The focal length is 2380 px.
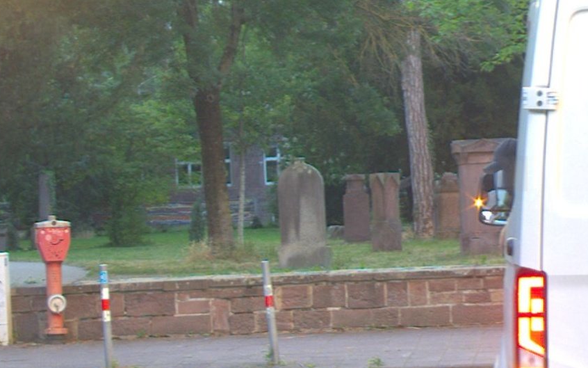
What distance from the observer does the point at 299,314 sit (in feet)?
79.9

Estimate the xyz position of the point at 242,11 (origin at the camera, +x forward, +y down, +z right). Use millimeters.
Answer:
(48446, -3472, -1031)

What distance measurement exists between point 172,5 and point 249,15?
7.61 meters

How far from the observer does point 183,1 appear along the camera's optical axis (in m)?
39.8

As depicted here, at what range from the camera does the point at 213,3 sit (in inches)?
1762

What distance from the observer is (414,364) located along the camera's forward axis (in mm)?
21229

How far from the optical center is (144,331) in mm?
24560

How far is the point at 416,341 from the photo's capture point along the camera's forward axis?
23179 millimetres

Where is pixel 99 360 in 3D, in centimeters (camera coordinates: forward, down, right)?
(2258, 165, -184)

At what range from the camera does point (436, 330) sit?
23.9 meters

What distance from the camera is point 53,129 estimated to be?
72849mm

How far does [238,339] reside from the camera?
24.2 metres

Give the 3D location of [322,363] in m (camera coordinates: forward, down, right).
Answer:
(21.56, 1.61, 0.26)
